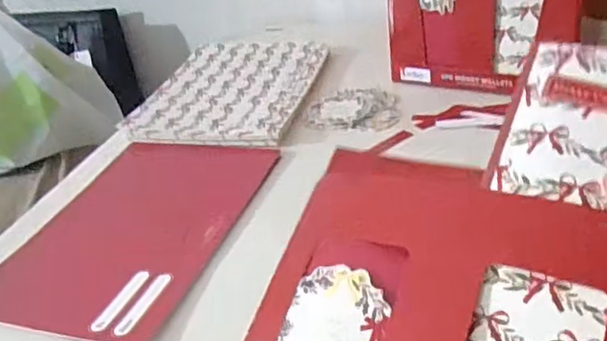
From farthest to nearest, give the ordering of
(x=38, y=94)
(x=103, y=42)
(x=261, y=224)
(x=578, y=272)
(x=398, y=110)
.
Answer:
1. (x=103, y=42)
2. (x=38, y=94)
3. (x=398, y=110)
4. (x=261, y=224)
5. (x=578, y=272)

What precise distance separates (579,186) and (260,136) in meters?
0.353

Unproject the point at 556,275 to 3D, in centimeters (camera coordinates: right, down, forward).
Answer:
(12.4, 5.1, 29.4)

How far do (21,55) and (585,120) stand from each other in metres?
0.724

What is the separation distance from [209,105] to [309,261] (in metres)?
0.377

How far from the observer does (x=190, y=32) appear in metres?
1.049

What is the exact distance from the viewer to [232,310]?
421mm

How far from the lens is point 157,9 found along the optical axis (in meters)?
1.042

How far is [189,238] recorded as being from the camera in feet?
1.635

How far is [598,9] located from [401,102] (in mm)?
339

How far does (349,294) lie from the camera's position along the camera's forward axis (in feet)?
1.072

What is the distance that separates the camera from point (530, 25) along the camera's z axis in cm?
60.1

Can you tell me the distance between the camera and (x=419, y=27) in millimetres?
664

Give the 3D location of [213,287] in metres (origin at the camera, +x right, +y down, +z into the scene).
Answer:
(-0.066, 0.086, 0.442)

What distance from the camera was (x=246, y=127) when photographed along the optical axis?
625 millimetres

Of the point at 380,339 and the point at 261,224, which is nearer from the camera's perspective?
the point at 380,339

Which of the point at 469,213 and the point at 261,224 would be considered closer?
the point at 469,213

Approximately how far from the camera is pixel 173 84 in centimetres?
75.5

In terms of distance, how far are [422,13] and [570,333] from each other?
1.469 ft

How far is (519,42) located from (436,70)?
3.81 inches

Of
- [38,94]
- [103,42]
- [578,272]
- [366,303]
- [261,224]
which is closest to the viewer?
[578,272]

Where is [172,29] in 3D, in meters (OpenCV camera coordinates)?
(-0.229, -0.247, 1.055)
